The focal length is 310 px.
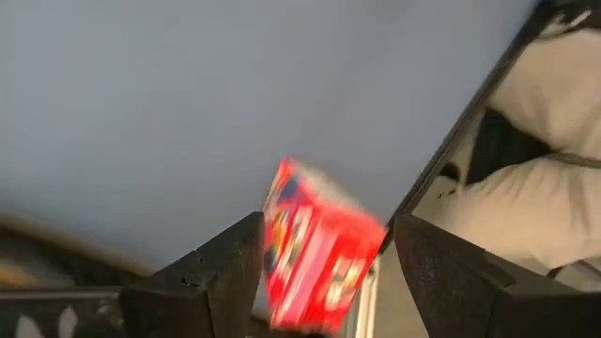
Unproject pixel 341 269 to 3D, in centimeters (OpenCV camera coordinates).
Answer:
(2.1, 5.4, 16.9)

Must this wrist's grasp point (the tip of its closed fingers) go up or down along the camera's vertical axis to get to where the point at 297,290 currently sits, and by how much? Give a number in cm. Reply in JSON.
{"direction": "down", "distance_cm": 4.6}

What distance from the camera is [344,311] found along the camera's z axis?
0.589ft

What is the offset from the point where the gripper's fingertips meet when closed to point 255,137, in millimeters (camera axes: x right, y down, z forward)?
(-50, -48, 148)

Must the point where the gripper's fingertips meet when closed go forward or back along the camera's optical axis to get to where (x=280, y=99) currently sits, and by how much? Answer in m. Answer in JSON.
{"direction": "forward", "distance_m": 0.144}

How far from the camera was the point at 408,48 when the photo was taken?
26.6 cm

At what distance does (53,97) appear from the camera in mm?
217

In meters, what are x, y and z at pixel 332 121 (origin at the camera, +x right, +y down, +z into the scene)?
(0.026, -0.044, 0.269)

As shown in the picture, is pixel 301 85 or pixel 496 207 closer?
pixel 301 85

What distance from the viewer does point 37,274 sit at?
226 millimetres

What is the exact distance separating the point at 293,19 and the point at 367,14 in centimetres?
6.3

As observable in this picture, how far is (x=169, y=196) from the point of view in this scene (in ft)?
0.840

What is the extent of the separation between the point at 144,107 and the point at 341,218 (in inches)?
6.84

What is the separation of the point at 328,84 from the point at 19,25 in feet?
0.720

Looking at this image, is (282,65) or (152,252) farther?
(152,252)

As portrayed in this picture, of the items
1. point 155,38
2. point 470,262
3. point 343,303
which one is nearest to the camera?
point 470,262

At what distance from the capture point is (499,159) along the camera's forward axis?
76.6 centimetres

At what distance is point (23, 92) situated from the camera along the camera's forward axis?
212mm

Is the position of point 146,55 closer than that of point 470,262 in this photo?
No

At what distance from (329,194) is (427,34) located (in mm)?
179

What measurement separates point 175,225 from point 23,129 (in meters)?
0.129

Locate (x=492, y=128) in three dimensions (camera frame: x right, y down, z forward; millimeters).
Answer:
(485, -112, 773)

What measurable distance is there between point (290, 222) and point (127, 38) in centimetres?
17.7

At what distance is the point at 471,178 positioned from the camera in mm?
803

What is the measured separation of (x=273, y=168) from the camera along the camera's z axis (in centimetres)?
26.9

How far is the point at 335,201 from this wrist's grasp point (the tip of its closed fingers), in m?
0.077

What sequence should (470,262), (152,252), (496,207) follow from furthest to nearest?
(496,207) > (152,252) > (470,262)
